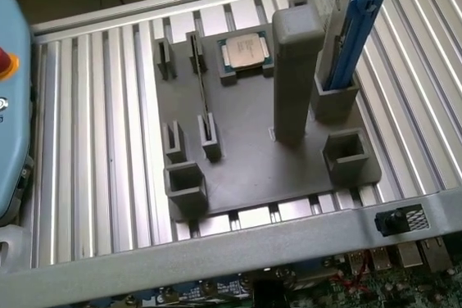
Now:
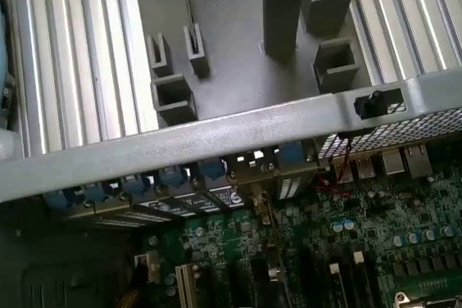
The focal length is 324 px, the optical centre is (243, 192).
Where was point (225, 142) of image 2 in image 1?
[242, 258]
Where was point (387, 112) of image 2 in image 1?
[409, 229]
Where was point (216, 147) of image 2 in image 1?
[232, 264]
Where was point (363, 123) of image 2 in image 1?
[385, 240]
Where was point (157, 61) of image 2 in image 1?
[171, 146]
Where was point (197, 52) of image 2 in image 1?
[209, 138]
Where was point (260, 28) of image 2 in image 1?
[271, 116]
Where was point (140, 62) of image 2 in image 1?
[154, 144]
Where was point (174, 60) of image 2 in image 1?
[187, 144]
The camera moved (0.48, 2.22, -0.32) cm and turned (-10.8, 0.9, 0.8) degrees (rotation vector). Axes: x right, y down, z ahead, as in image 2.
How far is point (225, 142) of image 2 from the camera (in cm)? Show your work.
Same point in image 1: (242, 258)
Lens distortion: small
Without the rotation = (242, 258) rotated by (10.8, -0.9, -0.8) degrees = (237, 196)
Parallax in y = 196 - 142 = 54 px
Pixels from centre = 196 - 192 = 4 px
Depth = (focal length · move down - pixels from centre · move ahead) / parallax = (324 · 2.22 - 4 · (-0.32)) / 54 = (719.28 - (-1.28)) / 54 = 720.56 / 54 = 13.3 cm
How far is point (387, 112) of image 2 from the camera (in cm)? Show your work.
Same point in image 1: (409, 229)
Lens distortion: small
Without the rotation = (409, 229) rotated by (10.8, -0.9, -0.8) degrees = (402, 165)
Parallax in y = 165 - 112 = 53 px
Pixels from centre = 165 - 192 = -27 px
Depth = (focal length · move down - pixels from centre · move ahead) / parallax = (324 · 2.22 - (-27) · (-0.32)) / 53 = (719.28 - 8.64) / 53 = 710.64 / 53 = 13.4 cm
